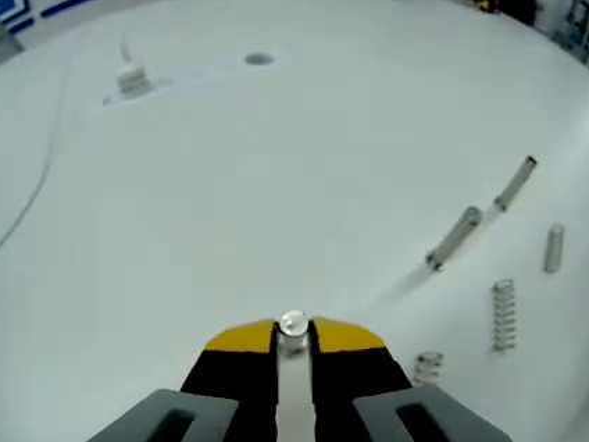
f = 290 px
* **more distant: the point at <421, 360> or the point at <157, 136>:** The point at <157, 136>
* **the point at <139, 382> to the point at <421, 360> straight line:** 7 inches
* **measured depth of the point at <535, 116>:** 13 inches
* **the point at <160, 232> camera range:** 8 inches
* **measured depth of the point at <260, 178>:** 9 inches
